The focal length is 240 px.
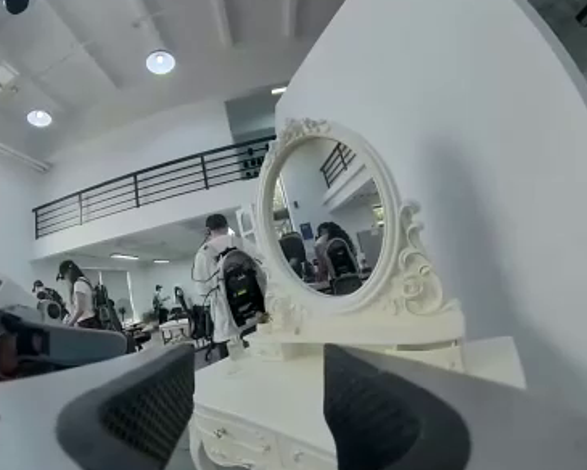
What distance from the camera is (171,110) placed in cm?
451.6

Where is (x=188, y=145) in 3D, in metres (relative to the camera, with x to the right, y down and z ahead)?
(-2.099, -1.841, 4.478)

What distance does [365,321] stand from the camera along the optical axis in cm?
74.2

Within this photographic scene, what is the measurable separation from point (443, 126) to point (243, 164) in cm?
424.3

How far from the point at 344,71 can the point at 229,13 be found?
423.5 centimetres

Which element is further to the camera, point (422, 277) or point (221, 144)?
point (221, 144)

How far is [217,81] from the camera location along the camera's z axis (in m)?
4.47

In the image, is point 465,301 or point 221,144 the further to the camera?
point 221,144

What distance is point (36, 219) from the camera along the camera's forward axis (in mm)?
3695

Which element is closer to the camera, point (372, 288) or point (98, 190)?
point (372, 288)

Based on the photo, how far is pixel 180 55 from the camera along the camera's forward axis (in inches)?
155.86

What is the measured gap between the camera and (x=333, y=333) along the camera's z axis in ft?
2.47

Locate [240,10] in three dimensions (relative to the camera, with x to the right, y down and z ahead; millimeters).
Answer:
(-861, -4304, 3561)

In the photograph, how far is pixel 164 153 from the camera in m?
4.38

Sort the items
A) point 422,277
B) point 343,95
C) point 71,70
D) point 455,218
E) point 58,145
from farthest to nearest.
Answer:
point 58,145 > point 71,70 > point 343,95 > point 455,218 > point 422,277

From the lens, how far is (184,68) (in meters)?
4.31

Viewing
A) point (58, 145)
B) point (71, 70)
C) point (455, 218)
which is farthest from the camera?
point (58, 145)

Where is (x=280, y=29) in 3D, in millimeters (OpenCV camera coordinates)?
(-133, -4332, 4229)

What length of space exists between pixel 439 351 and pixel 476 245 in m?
0.46

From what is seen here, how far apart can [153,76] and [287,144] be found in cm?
529.4

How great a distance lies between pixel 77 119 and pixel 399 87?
6.58 meters

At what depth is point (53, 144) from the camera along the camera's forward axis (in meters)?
3.87

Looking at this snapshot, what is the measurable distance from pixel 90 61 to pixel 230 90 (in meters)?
2.93
